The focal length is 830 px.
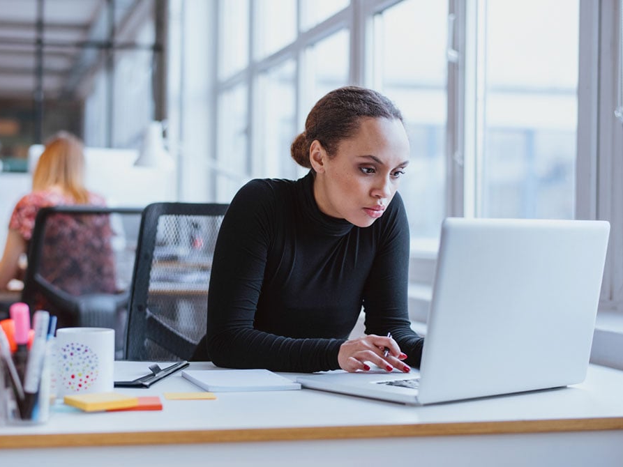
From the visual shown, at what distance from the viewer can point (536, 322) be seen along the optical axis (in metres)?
1.26

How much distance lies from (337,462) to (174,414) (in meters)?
0.23

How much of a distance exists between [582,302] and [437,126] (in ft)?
5.90

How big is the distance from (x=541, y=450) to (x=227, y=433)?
45 centimetres

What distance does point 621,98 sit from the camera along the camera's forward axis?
74.5 inches

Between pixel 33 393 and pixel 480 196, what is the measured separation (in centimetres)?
187

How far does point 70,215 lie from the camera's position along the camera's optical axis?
277 centimetres

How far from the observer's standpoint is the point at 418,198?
3196 mm

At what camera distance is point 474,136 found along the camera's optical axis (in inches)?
104

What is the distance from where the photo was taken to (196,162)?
21.1 feet

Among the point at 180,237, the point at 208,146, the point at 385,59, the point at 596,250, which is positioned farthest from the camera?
the point at 208,146

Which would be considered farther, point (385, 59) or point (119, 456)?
point (385, 59)

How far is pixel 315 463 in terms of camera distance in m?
1.08

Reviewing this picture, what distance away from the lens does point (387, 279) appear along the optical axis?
5.86 ft

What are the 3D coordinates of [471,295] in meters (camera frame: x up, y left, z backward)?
(-0.09, -0.23, -1.17)

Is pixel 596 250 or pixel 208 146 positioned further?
pixel 208 146

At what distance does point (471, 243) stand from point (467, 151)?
1535mm

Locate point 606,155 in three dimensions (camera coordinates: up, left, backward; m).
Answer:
(0.18, -0.69, -1.95)

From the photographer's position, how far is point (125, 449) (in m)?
1.02

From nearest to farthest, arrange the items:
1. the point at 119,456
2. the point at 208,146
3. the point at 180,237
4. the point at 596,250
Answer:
the point at 119,456, the point at 596,250, the point at 180,237, the point at 208,146

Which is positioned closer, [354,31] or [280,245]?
[280,245]

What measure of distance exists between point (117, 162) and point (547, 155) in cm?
219

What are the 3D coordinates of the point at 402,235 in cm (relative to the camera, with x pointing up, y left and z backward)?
(0, -20, -181)
